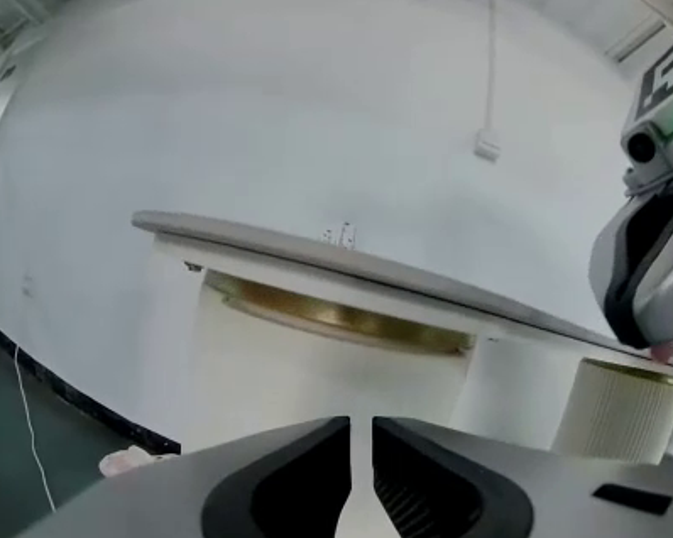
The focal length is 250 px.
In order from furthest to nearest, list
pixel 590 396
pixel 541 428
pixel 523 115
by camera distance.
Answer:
pixel 523 115, pixel 541 428, pixel 590 396

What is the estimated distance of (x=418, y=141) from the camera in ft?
2.540

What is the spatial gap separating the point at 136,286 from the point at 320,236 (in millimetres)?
639

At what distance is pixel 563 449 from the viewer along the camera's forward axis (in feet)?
1.359

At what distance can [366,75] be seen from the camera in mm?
806

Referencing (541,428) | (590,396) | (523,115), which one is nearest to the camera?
(590,396)

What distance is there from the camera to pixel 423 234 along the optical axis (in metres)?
0.742

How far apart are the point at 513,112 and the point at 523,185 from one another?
321mm

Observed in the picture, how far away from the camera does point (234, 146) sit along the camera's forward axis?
788mm

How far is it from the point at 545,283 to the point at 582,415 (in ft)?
1.525

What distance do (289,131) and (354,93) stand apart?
0.847 feet

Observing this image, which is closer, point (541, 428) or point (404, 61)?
point (541, 428)

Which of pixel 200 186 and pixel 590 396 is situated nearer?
pixel 590 396

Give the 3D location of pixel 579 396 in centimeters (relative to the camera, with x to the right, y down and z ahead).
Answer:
(59.8, 31.2, 42.6)

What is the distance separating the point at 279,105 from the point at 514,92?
0.924 m

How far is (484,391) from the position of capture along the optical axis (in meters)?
0.670

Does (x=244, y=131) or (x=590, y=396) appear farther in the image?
(x=244, y=131)

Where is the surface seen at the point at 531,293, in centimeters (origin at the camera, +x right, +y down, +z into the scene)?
(65.2, 7.4, 71.3)

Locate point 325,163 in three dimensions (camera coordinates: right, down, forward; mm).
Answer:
(-37, -327, 772)

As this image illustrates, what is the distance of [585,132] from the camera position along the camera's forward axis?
782mm

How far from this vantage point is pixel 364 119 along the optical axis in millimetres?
786

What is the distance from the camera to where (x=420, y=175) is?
0.762 meters

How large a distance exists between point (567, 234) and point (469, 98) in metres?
0.627
